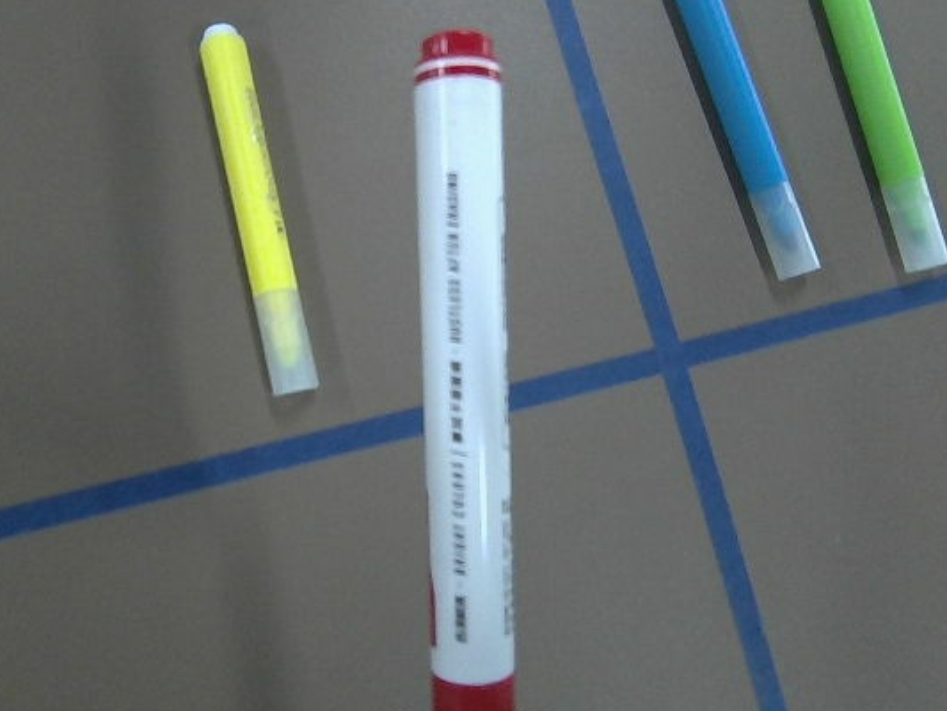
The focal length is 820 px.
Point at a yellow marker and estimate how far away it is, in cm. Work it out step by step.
Position in the image: (222, 47)
Edges: (218, 26), (296, 392)
Apparent size = sqrt((296 - 218)^2 + (392 - 26)^2) = 374 px
Real size: about 12.9 cm
Distance = focal length * real size / apparent size = 820 * 12.9 / 374 = 28.3 cm
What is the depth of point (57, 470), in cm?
27.2
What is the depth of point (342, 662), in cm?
27.5
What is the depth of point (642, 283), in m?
0.305
